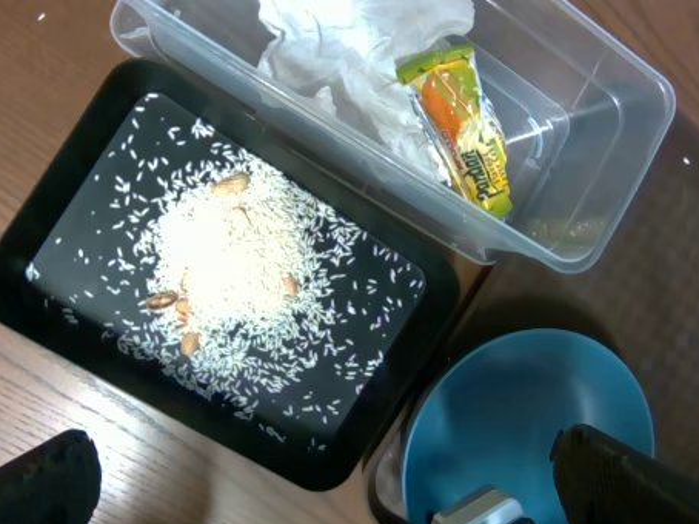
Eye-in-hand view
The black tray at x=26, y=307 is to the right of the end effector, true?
no
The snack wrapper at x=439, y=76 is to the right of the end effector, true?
yes
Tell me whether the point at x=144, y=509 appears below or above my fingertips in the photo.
The point at x=144, y=509 appears below the fingertips in the photo.
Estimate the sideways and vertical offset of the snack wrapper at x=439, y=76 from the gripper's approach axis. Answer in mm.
Move the gripper 77 mm right and 47 mm up.
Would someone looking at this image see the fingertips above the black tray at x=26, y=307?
No.
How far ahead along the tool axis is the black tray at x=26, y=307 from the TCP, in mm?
I'd say 219 mm.
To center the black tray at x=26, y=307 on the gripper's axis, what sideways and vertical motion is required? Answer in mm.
To center the black tray at x=26, y=307 on the tool axis, the gripper moves 197 mm left and 92 mm down.
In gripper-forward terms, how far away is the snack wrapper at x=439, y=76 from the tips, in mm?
283 mm in the pointing direction.
